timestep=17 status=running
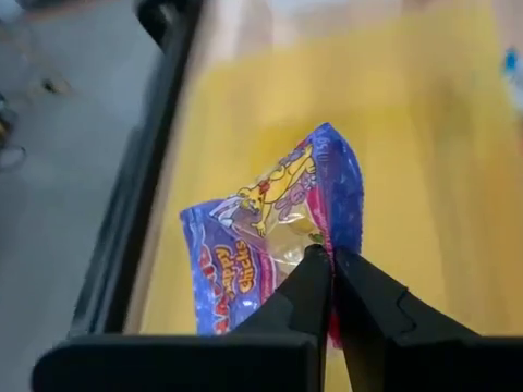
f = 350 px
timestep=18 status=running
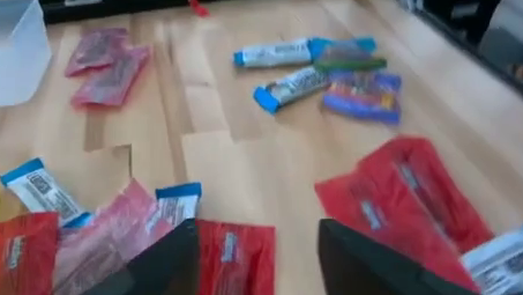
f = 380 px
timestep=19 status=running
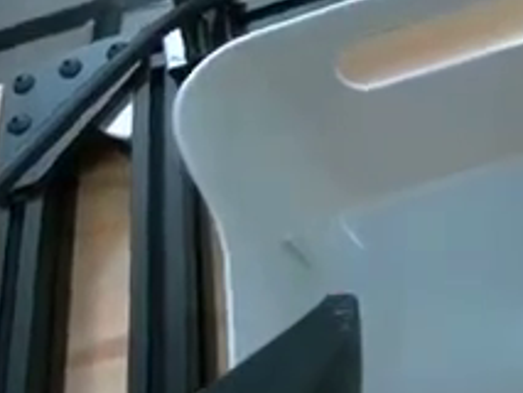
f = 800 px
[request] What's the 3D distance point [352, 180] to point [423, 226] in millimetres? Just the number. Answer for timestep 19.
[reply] 27
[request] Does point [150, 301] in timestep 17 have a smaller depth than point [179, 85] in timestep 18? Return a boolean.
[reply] true
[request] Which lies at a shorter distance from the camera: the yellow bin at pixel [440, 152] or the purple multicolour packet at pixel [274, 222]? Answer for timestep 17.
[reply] purple multicolour packet
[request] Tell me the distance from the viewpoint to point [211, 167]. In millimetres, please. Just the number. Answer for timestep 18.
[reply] 301
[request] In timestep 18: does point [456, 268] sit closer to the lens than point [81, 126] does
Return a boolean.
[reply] true
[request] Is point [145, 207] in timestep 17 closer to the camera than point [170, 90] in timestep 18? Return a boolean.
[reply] true
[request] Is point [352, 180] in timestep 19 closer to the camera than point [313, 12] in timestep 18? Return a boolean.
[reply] true
